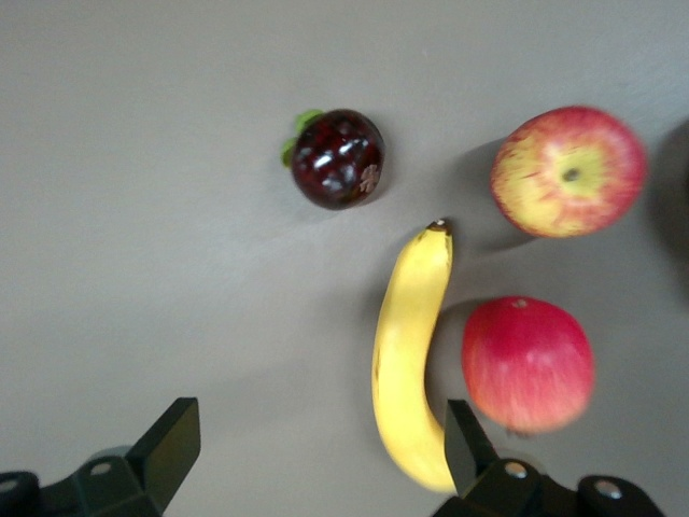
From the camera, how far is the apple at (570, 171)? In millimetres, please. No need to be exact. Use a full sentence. The picture puts the apple at (570, 171) at a depth of 214 mm.
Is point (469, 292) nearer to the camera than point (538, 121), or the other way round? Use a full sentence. Looking at point (538, 121) and point (469, 292), the camera sits closer to point (538, 121).
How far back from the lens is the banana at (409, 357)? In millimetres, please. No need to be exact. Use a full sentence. From where the picture was taken, the banana at (409, 357) is about 268 mm away.
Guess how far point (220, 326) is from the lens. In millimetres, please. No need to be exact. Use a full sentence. Point (220, 326) appears at a camera distance of 322 mm.
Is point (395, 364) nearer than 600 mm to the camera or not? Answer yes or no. Yes.
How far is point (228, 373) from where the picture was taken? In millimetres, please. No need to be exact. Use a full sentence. Measured from the camera, point (228, 373) is 326 mm away.
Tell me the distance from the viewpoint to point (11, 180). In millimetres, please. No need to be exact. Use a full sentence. From where the picture was taken, point (11, 180) is about 328 mm away.
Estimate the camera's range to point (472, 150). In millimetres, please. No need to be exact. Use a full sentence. From the lens, point (472, 150) is about 278 mm away.
